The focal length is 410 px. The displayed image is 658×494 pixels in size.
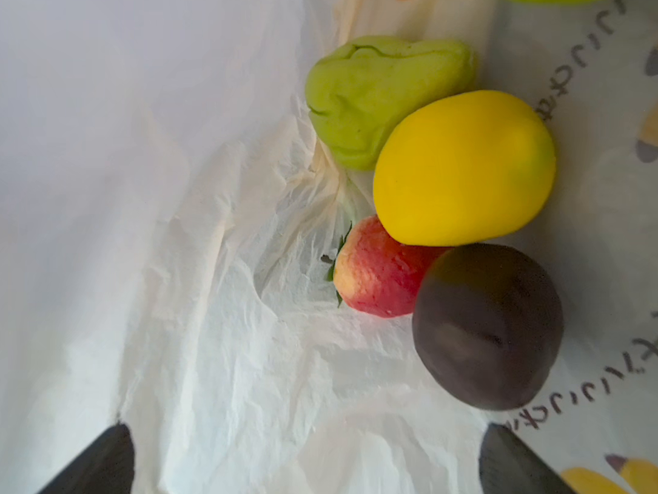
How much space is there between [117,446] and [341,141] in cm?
15.9

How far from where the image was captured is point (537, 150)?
15.8cm

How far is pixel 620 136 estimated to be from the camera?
153 mm

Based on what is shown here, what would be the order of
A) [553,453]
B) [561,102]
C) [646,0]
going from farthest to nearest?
[553,453] → [561,102] → [646,0]

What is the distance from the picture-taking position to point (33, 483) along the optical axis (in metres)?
0.33

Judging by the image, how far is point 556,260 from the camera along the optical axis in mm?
182

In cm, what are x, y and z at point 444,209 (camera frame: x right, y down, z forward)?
(4.7, -1.5, 17.0)

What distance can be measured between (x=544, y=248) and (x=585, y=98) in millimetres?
60

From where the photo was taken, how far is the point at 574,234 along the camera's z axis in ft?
0.57

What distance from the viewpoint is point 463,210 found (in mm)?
169

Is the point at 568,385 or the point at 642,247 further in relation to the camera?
the point at 568,385

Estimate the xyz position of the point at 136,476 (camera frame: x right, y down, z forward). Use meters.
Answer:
(-0.148, 0.163, 0.315)

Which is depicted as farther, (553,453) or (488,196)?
(553,453)

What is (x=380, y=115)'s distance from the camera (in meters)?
0.19

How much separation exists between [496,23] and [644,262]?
0.11 meters

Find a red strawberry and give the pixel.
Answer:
[374,275]

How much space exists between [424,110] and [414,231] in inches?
1.92

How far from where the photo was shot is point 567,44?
0.526 feet

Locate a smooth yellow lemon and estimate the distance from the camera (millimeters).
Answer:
[462, 167], 164 millimeters
